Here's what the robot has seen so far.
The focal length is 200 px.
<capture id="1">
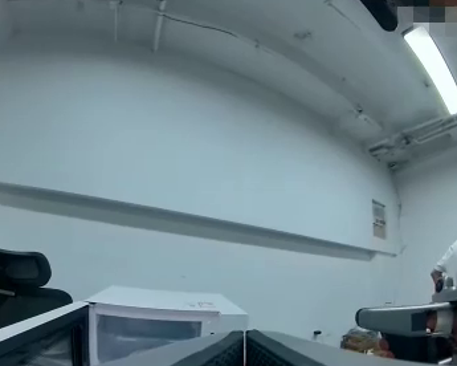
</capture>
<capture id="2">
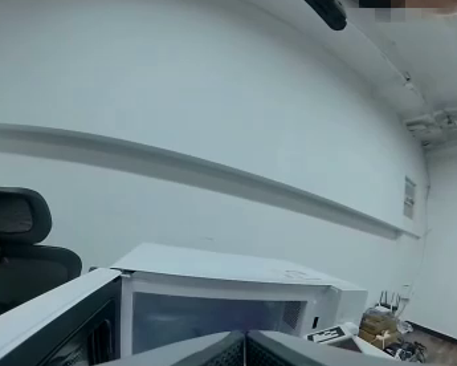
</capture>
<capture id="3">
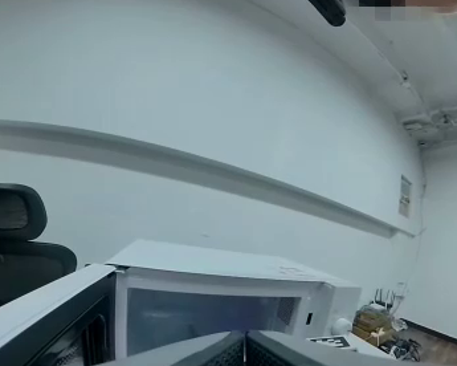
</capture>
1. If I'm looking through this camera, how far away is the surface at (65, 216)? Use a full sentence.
The image puts the surface at (65, 216) at a depth of 3.5 feet.
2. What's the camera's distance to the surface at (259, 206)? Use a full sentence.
The surface at (259, 206) lies at roughly 5.1 feet from the camera.
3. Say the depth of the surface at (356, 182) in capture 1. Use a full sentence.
The distance between the camera and the surface at (356, 182) in capture 1 comes out to 8.1 feet.
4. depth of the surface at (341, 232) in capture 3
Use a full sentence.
The distance between the lens and the surface at (341, 232) in capture 3 is 6.2 feet.
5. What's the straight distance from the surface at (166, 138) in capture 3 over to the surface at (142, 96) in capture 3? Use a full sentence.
Taking depth into account, the surface at (166, 138) in capture 3 and the surface at (142, 96) in capture 3 are 1.0 feet apart.
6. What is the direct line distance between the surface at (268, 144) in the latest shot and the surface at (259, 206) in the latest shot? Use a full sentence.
The distance of the surface at (268, 144) in the latest shot from the surface at (259, 206) in the latest shot is about 1.5 feet.
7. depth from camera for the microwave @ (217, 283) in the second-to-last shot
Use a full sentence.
The scene depth at the microwave @ (217, 283) in the second-to-last shot is 0.8 feet.
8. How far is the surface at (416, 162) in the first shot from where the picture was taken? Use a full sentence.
The distance between the camera and the surface at (416, 162) in the first shot comes out to 8.8 feet.
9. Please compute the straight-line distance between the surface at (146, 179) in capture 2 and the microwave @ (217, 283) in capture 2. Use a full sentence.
The straight-line distance between the surface at (146, 179) in capture 2 and the microwave @ (217, 283) in capture 2 is 3.9 feet.
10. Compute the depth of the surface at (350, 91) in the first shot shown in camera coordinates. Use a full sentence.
The camera sees the surface at (350, 91) in the first shot shown at a depth of 7.4 feet.
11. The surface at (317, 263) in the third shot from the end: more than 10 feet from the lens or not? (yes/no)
No
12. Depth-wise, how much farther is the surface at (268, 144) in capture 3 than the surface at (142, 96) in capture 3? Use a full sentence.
How much farther the surface at (268, 144) in capture 3 is than the surface at (142, 96) in capture 3 from the camera: 0.9 feet.
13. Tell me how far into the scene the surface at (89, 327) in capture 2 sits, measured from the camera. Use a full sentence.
Measured from the camera, the surface at (89, 327) in capture 2 is 0.4 feet away.
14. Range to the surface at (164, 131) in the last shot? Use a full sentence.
The camera is separated from the surface at (164, 131) in the last shot by 4.0 feet.
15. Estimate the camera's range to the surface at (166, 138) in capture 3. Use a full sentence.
The surface at (166, 138) in capture 3 lies at roughly 4.0 feet from the camera.
